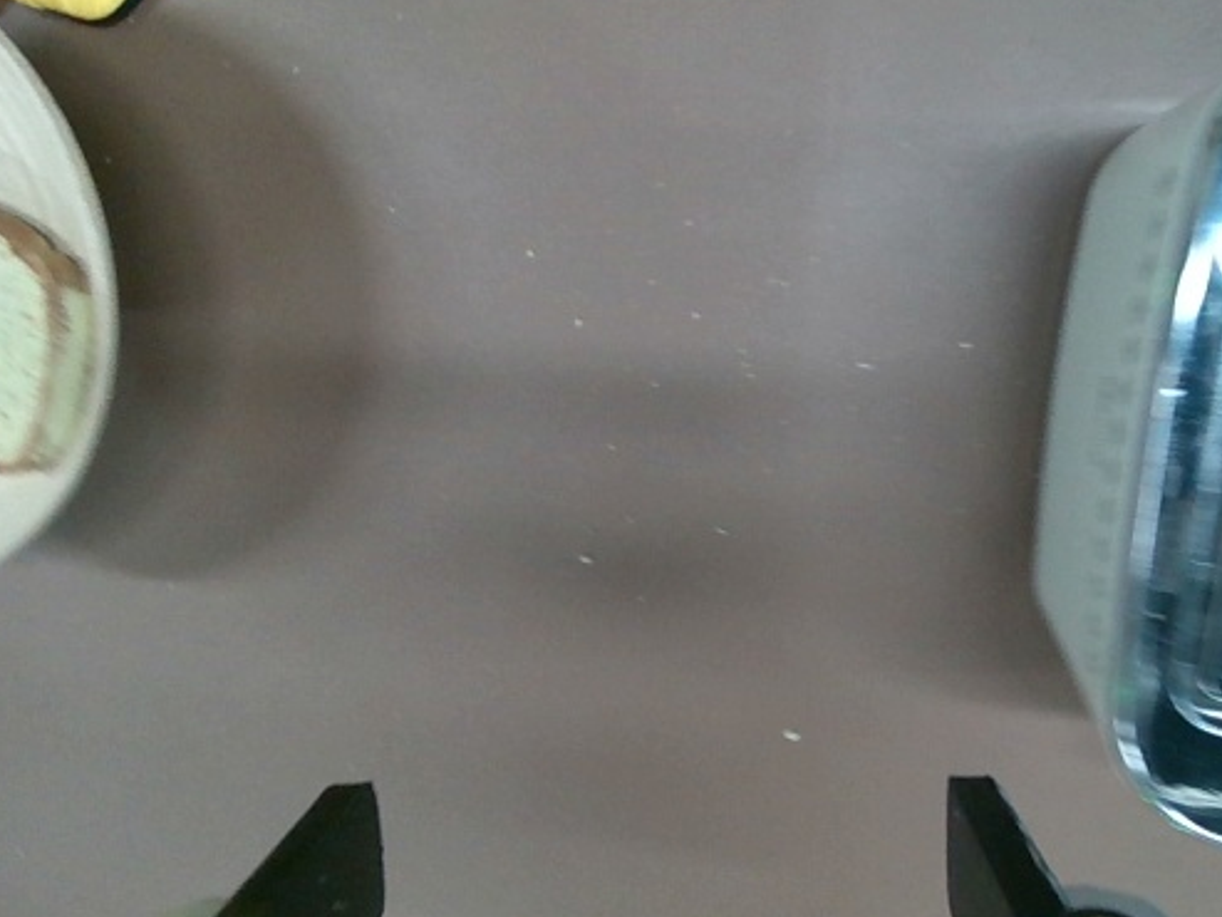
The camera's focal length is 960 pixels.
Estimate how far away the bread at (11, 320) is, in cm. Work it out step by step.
Physical span ≈ 13.9 cm
Edges: (11, 214), (11, 472)
Apparent span = 472 - 214 = 258 px
Depth = focal length × physical span / apparent span = 960 × 13.9 / 258 = 51.7 cm
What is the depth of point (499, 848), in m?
0.538
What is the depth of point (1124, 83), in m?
0.423
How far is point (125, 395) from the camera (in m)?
0.530
